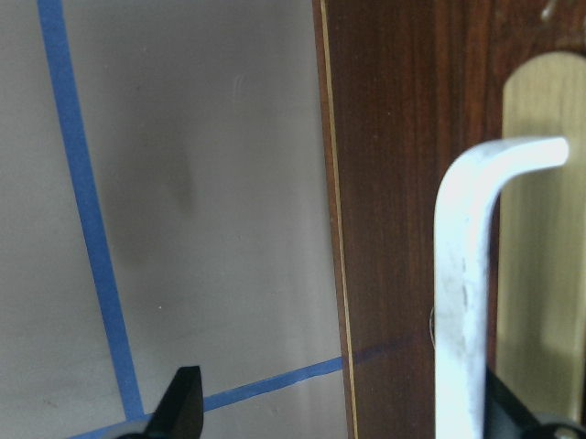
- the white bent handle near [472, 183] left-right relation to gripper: Right
